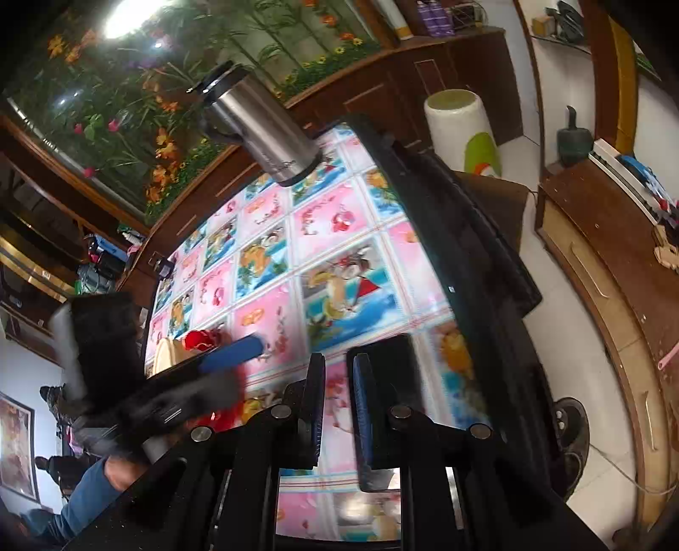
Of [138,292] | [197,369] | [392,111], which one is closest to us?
[197,369]

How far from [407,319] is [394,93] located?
131.1 centimetres

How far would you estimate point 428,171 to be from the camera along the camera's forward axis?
0.380 metres

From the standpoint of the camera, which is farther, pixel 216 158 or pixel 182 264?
pixel 216 158

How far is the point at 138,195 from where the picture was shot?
1.243 m

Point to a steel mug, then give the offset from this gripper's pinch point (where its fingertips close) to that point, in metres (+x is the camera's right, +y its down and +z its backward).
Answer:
[259, 127], offset (-0.148, -0.355, -0.287)

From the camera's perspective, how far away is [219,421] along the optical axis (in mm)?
358

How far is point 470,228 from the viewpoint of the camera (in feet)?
0.993

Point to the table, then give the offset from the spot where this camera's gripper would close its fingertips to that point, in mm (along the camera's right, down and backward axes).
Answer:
(340, 271), offset (5, -65, -230)

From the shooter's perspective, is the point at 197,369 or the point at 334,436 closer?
the point at 197,369

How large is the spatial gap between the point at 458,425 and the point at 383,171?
0.388 meters

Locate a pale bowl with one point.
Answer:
(164,354)

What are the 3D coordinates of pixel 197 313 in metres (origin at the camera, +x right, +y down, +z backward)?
(-0.311, 0.046, -0.528)

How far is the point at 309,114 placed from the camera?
1089mm

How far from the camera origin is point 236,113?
14.63 inches

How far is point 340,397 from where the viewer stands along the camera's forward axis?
281mm

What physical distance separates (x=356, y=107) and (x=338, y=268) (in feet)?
3.846

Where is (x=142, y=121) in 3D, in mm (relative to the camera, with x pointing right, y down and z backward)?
(-1040, -922, -877)

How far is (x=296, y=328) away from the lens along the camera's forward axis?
357mm

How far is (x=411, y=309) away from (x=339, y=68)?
129.8 cm

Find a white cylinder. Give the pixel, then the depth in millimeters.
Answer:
[461,127], 831 millimeters
